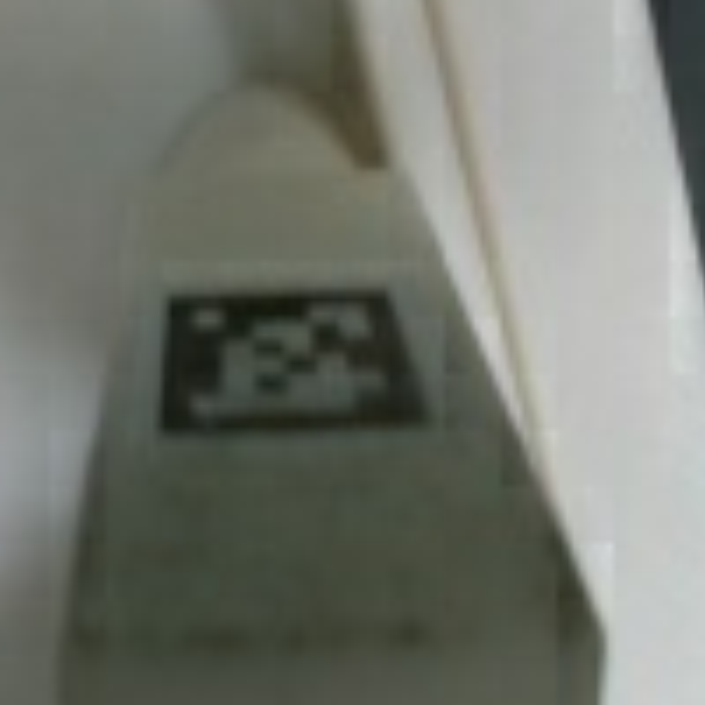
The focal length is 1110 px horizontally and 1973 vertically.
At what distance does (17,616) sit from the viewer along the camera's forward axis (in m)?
0.152

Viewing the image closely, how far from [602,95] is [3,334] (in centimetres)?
7.9

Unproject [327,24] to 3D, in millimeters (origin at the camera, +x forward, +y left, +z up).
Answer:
(146, 3, 24)

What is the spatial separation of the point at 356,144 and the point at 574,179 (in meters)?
0.031

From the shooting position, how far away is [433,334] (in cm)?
8.9

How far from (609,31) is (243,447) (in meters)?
0.064

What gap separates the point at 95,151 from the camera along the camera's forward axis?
14.5 cm

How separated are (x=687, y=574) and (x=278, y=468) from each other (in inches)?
2.99

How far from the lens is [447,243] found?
12.7cm

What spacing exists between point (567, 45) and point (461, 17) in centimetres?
1.2

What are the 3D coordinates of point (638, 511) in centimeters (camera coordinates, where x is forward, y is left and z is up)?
(13.3, -3.3, -1.0)

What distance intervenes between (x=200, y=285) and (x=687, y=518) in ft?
0.215

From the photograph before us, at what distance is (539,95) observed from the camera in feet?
0.408

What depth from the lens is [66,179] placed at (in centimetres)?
14.5

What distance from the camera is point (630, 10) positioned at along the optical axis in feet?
0.406

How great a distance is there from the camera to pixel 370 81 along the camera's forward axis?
0.125m

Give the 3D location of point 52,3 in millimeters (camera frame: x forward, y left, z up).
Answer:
(142, 39, 26)

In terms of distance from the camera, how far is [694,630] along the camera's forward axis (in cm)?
13.6
